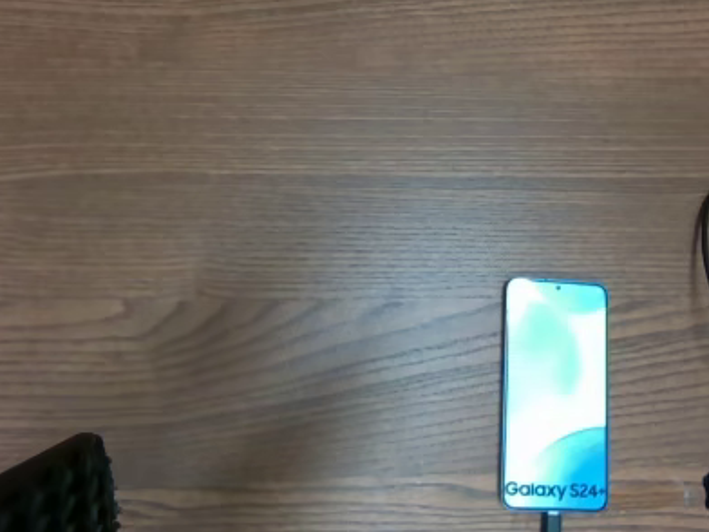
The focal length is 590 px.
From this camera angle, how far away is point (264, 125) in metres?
0.430

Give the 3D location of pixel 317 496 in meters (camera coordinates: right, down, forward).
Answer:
(-0.024, 0.153, 0.394)

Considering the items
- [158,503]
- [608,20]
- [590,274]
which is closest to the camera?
[158,503]

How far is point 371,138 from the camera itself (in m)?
0.432

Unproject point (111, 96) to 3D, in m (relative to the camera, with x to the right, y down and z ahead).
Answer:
(-0.172, -0.120, 0.428)

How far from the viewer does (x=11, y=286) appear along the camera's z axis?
405mm

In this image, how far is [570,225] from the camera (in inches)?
16.92

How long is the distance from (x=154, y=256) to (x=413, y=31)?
253 millimetres

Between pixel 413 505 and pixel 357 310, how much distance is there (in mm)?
137

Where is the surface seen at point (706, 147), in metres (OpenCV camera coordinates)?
(0.279, -0.094, 0.444)

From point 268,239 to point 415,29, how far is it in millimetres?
197

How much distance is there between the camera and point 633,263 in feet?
1.403

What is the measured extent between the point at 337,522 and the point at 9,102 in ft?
1.201

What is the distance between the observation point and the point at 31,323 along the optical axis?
40.2 cm

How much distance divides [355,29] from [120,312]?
26.5 cm

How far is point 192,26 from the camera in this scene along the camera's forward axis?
0.438 meters

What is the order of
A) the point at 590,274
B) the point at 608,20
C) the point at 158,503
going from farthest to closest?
the point at 608,20 → the point at 590,274 → the point at 158,503

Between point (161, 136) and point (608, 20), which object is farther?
point (608, 20)

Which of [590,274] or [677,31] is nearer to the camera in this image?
[590,274]

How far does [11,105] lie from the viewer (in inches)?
16.67

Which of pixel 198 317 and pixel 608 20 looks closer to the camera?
pixel 198 317

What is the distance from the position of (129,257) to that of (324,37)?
21.4 cm

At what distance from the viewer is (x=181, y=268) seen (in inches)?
16.22
